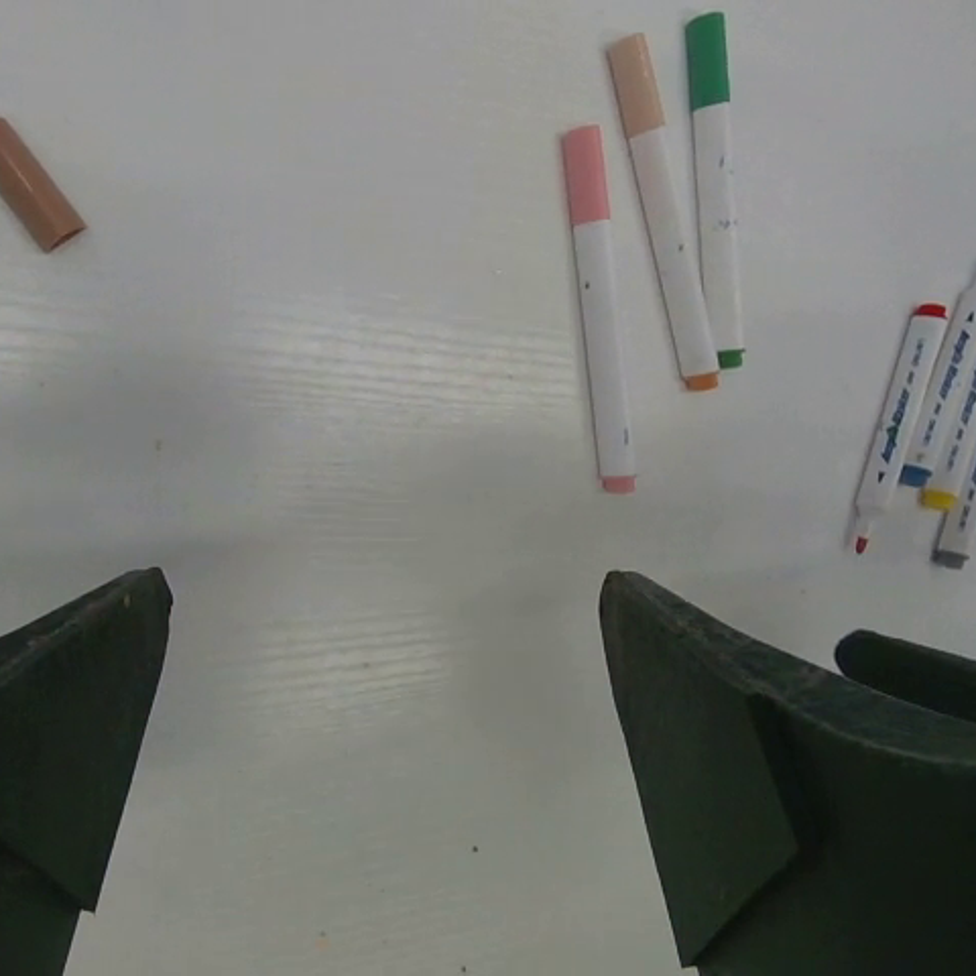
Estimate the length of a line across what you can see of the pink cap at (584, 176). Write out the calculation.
Real size ≈ 3.1 cm
Endpoints: (579, 126), (590, 223)
Size in the image = √((590 − 579)² + (223 − 126)²) = 98 px
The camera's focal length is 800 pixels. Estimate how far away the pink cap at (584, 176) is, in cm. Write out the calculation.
Depth = focal length × real size / size in the image = 800 × 3.1 / 98 = 25.3 cm
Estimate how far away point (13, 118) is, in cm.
19.6
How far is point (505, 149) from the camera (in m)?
0.253
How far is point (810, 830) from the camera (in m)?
0.074
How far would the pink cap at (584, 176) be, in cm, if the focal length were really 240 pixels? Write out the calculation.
Depth = focal length × real size / size in the image = 240 × 3.1 / 98 = 7.6 cm
